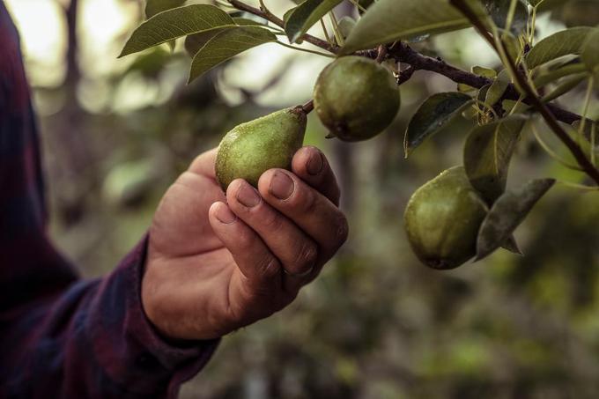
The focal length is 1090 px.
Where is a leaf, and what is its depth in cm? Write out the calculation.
Location: (176, 25)
Endpoints: (121, 52), (225, 12)
Size in the image = √((225 - 121)² + (52 - 12)²) = 111 px
Real size ≈ 5.2 cm
Distance = focal length · real size / size in the image = 1090 · 5.2 / 111 = 51.1 cm
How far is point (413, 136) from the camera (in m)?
0.486
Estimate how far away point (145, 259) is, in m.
0.716
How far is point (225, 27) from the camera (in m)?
0.508
